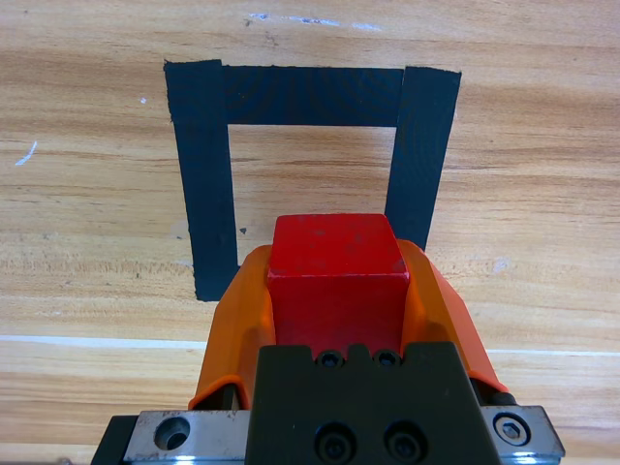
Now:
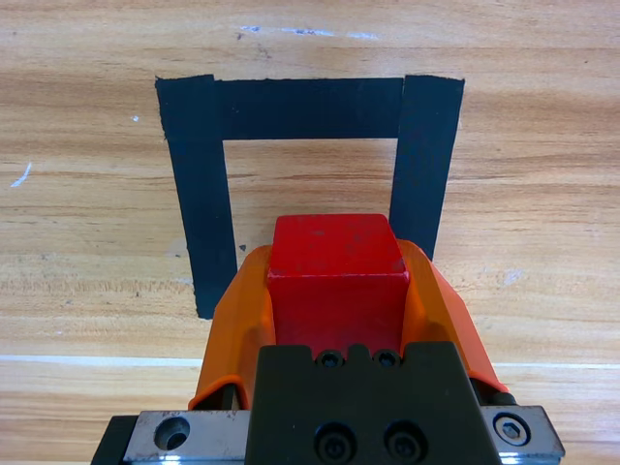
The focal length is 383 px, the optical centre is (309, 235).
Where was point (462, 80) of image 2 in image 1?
[459, 73]
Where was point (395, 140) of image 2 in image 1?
[394, 129]
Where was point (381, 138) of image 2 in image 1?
[380, 126]
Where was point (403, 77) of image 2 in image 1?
[403, 69]
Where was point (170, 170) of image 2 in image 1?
[175, 153]
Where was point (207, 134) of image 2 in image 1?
[213, 118]
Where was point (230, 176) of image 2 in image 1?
[233, 160]
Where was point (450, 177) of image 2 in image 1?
[445, 167]
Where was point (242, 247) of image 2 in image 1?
[243, 230]
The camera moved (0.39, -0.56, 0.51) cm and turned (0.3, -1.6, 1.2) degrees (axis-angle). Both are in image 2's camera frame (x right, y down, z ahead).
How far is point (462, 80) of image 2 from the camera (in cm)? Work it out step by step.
Match in image 1: (459, 73)
Lens distortion: small
With the camera's turn undone = (459, 73) rotated by (-0.3, 1.6, -1.2) degrees = (468, 70)
Shift in y = 70 - 80 = -10 px
Pixels from centre = 70 - 235 = -165 px
Depth = (focal length · move down - pixels from centre · move ahead) / shift = (383 · (-0.56) - (-165) · 0.51) / (-10) = (-214.48 - (-84.15)) / (-10) = -130.33 / (-10) = 13.0 cm
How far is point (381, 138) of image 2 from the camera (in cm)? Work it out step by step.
Match in image 1: (380, 126)
Lens distortion: small
With the camera's turn undone = (380, 126) rotated by (-0.3, 1.6, -1.2) degrees = (389, 126)
Shift in y = 126 - 138 = -12 px
Pixels from centre = 126 - 235 = -109 px
Depth = (focal length · move down - pixels from centre · move ahead) / shift = (383 · (-0.56) - (-109) · 0.51) / (-12) = (-214.48 - (-55.59)) / (-12) = -158.89 / (-12) = 13.2 cm
